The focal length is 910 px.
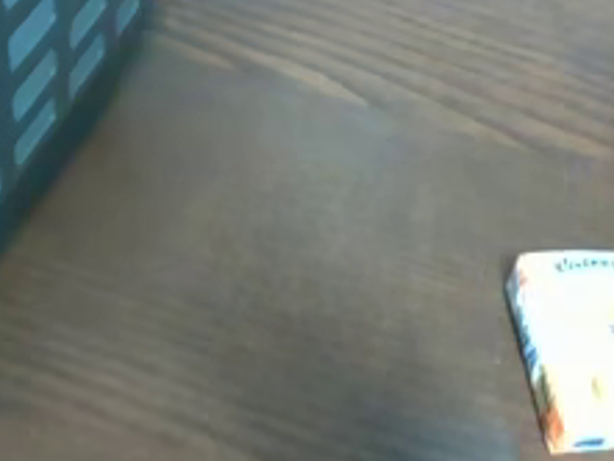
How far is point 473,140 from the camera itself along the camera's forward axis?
396 millimetres

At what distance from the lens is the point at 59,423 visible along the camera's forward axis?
11.78 inches

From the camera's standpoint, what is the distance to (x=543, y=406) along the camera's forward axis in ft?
1.030

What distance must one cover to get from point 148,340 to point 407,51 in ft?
0.622

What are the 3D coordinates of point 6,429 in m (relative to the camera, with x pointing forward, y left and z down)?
(0.297, 0.096, 0.065)

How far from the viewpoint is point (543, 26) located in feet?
1.471

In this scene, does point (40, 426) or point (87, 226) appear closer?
point (40, 426)

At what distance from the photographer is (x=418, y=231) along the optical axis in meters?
0.363

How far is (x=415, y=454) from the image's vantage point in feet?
1.002

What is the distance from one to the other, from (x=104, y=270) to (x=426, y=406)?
127 millimetres

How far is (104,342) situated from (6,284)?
42 mm

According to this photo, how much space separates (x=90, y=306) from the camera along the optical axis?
1.073 feet

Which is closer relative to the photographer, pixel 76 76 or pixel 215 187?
pixel 76 76

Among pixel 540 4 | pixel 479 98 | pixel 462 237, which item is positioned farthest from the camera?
pixel 540 4

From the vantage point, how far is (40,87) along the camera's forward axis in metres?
0.299

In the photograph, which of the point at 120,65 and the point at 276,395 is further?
the point at 120,65

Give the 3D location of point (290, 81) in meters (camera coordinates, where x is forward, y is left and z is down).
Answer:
(0.405, 0.006, -0.064)

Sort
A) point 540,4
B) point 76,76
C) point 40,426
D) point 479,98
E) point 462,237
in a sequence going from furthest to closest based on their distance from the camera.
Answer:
point 540,4
point 479,98
point 462,237
point 76,76
point 40,426

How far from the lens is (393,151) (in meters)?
0.387

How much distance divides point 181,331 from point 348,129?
0.397 feet

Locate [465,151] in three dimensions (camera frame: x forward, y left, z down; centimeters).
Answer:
(39.2, -7.0, -3.4)

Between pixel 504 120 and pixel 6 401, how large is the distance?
239 mm

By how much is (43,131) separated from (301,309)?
0.108 m
